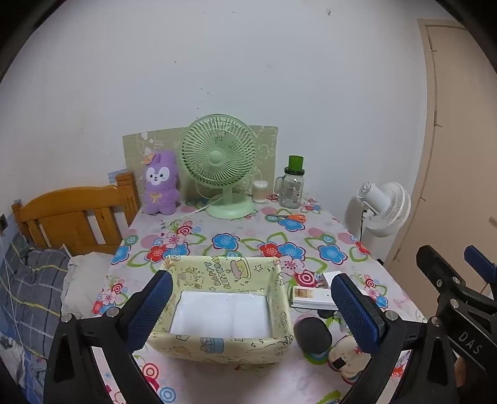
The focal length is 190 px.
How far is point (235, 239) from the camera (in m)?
0.52
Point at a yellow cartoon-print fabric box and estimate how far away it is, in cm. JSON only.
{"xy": [206, 274], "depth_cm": 32.0}
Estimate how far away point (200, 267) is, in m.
0.31
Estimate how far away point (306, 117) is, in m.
0.67
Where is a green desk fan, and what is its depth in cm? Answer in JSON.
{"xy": [218, 148], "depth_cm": 46.0}
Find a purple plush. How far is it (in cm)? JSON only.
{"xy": [161, 171], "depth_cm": 58.6}
